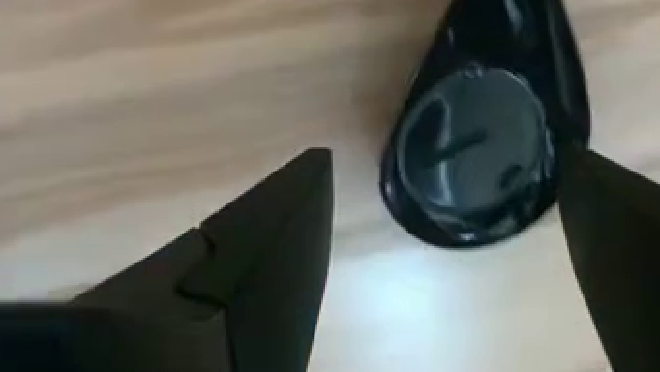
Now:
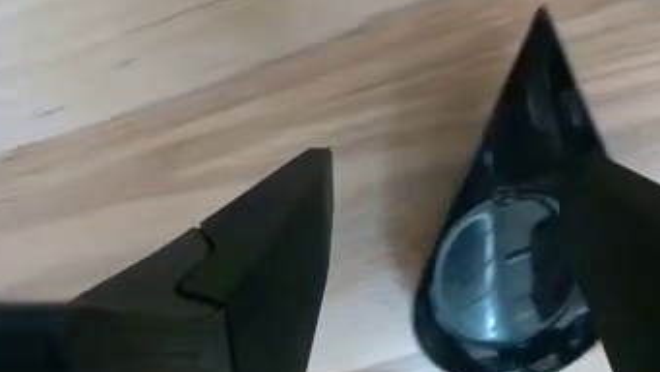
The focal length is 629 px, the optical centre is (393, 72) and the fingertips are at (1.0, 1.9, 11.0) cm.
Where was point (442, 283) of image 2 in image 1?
[406, 150]
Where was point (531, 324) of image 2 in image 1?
[489, 190]
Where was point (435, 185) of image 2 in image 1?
[403, 56]
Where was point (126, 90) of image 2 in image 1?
out of view
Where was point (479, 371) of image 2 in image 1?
[439, 234]
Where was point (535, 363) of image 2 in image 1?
[491, 227]
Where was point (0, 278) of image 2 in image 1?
out of view
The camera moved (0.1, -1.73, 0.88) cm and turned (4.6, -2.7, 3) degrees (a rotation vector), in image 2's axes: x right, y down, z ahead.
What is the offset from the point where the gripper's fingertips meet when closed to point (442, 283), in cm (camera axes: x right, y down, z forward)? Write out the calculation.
Match in image 1: (406, 150)
Lens distortion: small
Without the rotation = (406, 150) rotated by (-4.6, 2.7, -3) degrees = (442, 201)
Disparity in y = 201 - 283 = -82 px
Pixels from centre = 201 - 72 = 129 px
Depth = (focal length * move down - pixels from centre * move ahead) / disparity = (629 * (-1.73) - 129 * 0.88) / (-82) = (-1088.17 - 113.52) / (-82) = -1201.69 / (-82) = 14.7 cm
Right of the camera = (x - centre x) * depth / focal length = (442 - 393) * 14.7 / 629 = 1.1 cm
Down from the camera = (y - centre y) * depth / focal length = (283 - 72) * 14.7 / 629 = 4.9 cm
Offset = (right, down, depth) - fingertips = (1.1, 4.9, 14.7) - (1.0, 1.9, 11.0) = (0.1, 3.0, 3.7) cm
Would closing now pinch that exact spot? no
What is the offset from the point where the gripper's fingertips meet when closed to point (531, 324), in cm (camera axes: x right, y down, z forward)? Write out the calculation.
Match in image 1: (489, 190)
Lens distortion: small
Without the rotation = (489, 190) rotated by (-4.6, 2.7, -3) degrees = (529, 238)
Disparity in y = 238 - 324 = -86 px
Pixels from centre = 238 - 72 = 166 px
Depth = (focal length * move down - pixels from centre * move ahead) / disparity = (629 * (-1.73) - 166 * 0.88) / (-86) = (-1088.17 - 146.08) / (-86) = -1234.25 / (-86) = 14.4 cm
Right of the camera = (x - centre x) * depth / focal length = (531 - 393) * 14.4 / 629 = 3.2 cm
Down from the camera = (y - centre y) * depth / focal length = (324 - 72) * 14.4 / 629 = 5.8 cm
Offset = (right, down, depth) - fingertips = (3.2, 5.8, 14.4) - (1.0, 1.9, 11.0) = (2.2, 3.9, 3.4) cm
Would closing now pinch that exact spot? no
